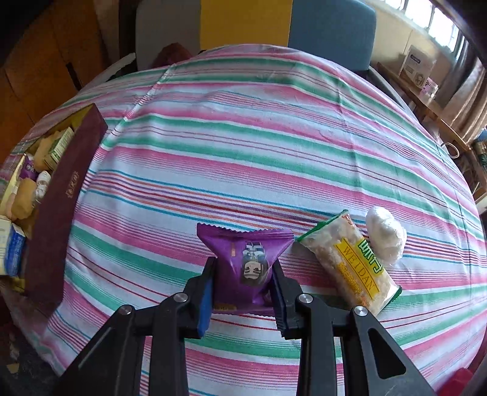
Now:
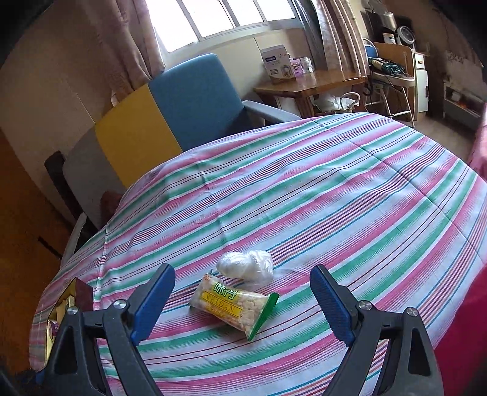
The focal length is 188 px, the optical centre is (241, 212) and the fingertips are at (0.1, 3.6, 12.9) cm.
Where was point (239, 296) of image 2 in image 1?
[381, 273]
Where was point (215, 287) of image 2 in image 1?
[362, 244]
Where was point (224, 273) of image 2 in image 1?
[377, 232]
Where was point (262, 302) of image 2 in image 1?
[393, 292]
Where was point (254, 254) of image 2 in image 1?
[404, 233]
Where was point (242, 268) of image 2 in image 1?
[396, 241]
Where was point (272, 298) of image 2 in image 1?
[398, 293]
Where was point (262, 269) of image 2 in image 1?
[399, 252]
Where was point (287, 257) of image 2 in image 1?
[406, 252]
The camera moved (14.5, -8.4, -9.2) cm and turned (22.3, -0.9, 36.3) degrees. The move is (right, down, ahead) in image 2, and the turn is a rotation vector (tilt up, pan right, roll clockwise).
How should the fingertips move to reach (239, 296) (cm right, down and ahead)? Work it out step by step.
Same point in image 1: (381, 273)
Lens distortion: too large to triangulate
Depth ≈ 19.7 cm
Right of the camera ≈ -0.3 cm
Down from the camera ≈ 9.5 cm
From the fingertips = (right, down, depth) - fingertips = (-0.3, 9.5, 19.7) - (0.1, 3.6, 12.9) = (-0.4, 5.9, 6.8) cm
Between the fingers? no
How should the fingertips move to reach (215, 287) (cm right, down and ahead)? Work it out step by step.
Same point in image 1: (362, 244)
Lens distortion: too large to triangulate
Depth ≈ 21.5 cm
Right of the camera ≈ -3.2 cm
Down from the camera ≈ 9.0 cm
From the fingertips = (right, down, depth) - fingertips = (-3.2, 9.0, 21.5) - (0.1, 3.6, 12.9) = (-3.3, 5.4, 8.6) cm
Between the fingers? no
